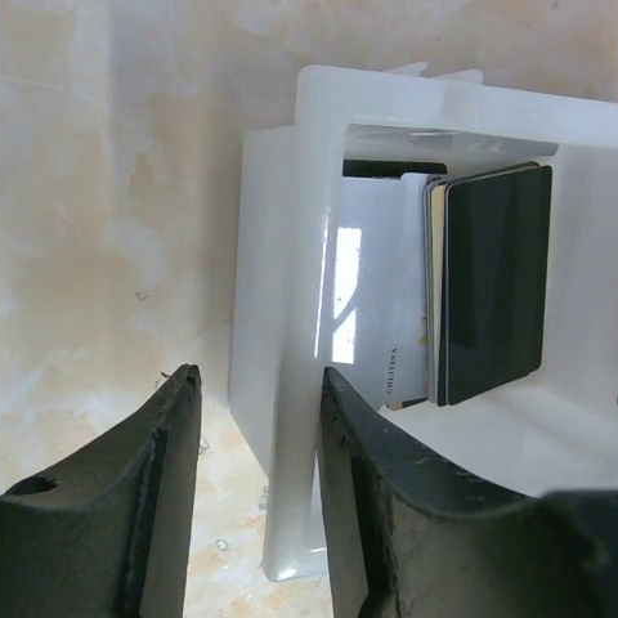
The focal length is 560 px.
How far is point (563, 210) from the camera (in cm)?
21.5
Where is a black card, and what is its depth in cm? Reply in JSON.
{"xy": [500, 202], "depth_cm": 19.9}
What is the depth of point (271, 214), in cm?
16.7
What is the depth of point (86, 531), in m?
0.051
